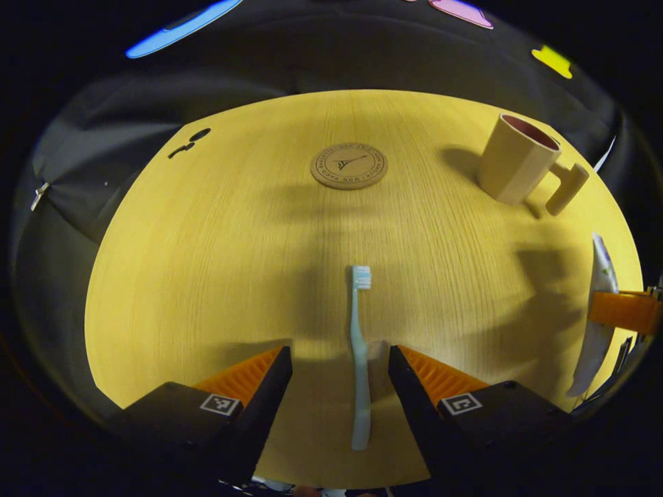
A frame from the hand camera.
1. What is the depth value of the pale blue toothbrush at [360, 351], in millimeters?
approximately 144 mm
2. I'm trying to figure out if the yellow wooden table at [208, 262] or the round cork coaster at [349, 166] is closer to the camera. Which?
the yellow wooden table
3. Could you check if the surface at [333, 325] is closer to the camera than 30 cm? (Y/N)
Y
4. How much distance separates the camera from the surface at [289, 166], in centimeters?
approximately 25.8 cm
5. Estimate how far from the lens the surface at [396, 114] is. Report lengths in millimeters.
approximately 315 mm
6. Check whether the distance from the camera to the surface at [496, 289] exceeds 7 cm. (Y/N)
Y
